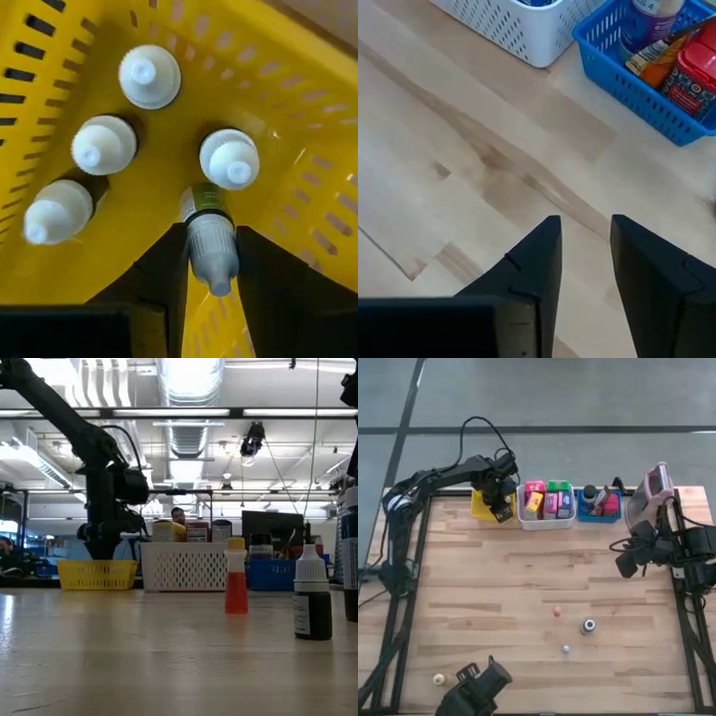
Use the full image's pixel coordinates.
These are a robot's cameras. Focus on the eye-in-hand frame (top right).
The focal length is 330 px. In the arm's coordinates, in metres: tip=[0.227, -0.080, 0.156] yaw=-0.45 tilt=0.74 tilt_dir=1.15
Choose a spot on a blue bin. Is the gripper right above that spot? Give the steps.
Blue bin: at (663, 95)
Spot straight below the gripper: (580, 275)
Offset right in the image: about 0.075 m
Offset up in the image: about 0.147 m
Image right, in the arm's axes = (cos(yaw), sin(yaw)) = (cos(-0.45), sin(-0.45)) = (0.900, -0.435)
Image up, in the arm's axes = (-sin(yaw), cos(yaw)) = (0.435, 0.900)
Move = offset right * image right + offset up * image up = 0.075 * (0.900, -0.435) + 0.147 * (0.435, 0.900) = (0.131, 0.100) m
Goal = tip + move = (0.227, -0.080) + (0.131, 0.100) = (0.358, 0.020) m
Distance to move = sqrt(0.131^2 + 0.100^2) = 0.165 m
Lined up (within 0.02 m)? 0.165 >= 0.02, so no
